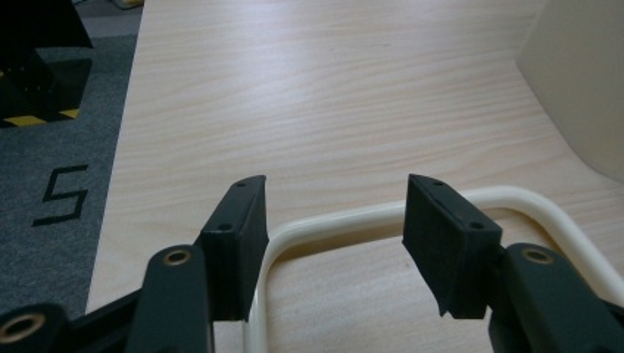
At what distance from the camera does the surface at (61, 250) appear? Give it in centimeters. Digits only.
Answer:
81.2
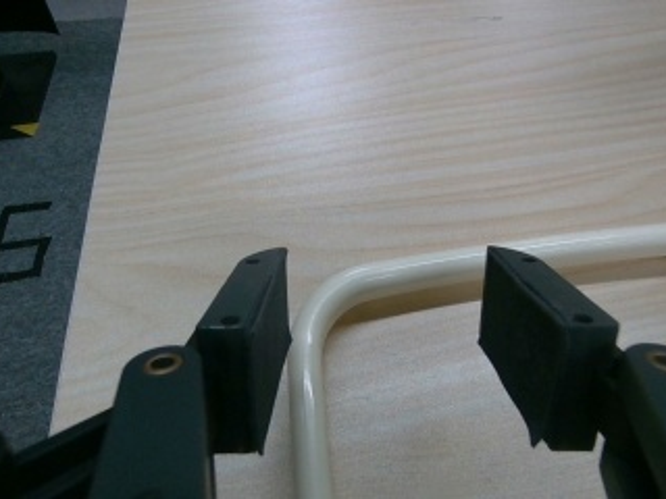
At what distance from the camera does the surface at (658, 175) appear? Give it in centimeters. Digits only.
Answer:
17.9
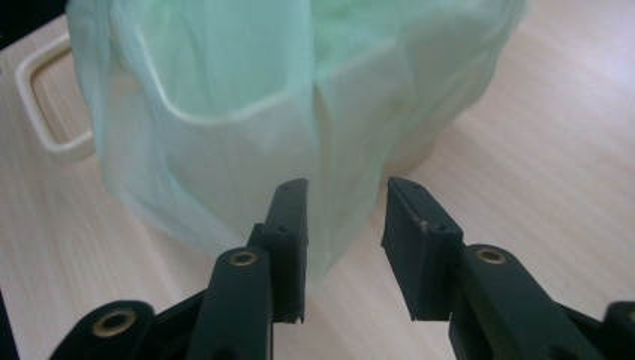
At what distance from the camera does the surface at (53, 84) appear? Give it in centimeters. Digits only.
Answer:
34.9
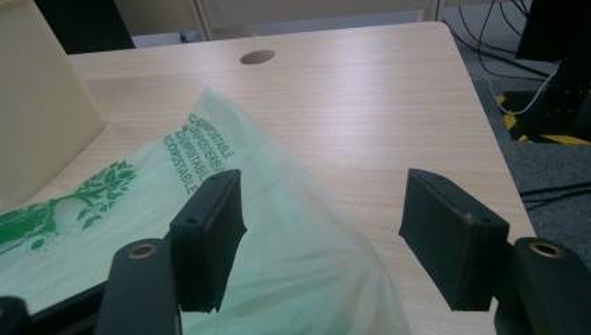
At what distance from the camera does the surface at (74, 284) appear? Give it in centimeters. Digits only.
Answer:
18.5
